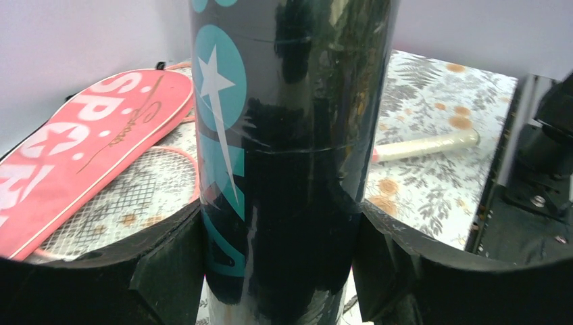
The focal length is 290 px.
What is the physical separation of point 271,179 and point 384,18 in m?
0.05

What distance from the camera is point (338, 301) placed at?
4.73 inches

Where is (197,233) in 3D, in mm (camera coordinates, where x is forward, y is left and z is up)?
(118, 37, -28)

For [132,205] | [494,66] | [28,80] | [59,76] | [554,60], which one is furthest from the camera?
[494,66]

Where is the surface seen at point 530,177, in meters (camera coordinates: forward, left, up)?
(0.412, -0.347, -0.016)

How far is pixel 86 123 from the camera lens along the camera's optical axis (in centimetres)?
51.2

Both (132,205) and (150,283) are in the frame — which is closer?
(150,283)

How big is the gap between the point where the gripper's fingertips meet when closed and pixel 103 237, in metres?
0.34

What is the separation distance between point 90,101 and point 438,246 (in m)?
0.66

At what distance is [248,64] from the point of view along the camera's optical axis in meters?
0.07

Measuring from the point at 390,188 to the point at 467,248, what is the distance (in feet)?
0.39

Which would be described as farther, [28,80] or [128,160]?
[28,80]

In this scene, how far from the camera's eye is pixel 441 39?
693 mm

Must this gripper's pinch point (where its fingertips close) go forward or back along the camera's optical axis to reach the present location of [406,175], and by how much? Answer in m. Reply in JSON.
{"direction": "forward", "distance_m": 0.291}

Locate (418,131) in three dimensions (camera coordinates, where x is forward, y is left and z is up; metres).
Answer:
(0.509, -0.230, 0.060)

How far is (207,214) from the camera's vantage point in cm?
10.5

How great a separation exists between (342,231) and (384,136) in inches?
17.22

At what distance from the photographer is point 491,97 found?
57.8cm

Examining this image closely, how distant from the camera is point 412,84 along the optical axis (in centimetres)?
62.1

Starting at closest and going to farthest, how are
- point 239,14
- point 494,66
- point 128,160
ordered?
point 239,14
point 128,160
point 494,66

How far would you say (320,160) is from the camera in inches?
3.30

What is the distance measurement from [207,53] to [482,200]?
0.45 metres

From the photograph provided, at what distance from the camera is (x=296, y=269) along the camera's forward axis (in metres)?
0.10

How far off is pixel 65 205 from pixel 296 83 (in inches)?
17.14

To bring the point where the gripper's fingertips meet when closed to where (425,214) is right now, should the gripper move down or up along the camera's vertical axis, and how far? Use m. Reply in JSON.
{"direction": "down", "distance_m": 0.047}

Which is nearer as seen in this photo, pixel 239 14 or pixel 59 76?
pixel 239 14

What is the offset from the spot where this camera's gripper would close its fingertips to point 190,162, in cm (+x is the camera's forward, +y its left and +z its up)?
(32.1, 15.5, 2.3)
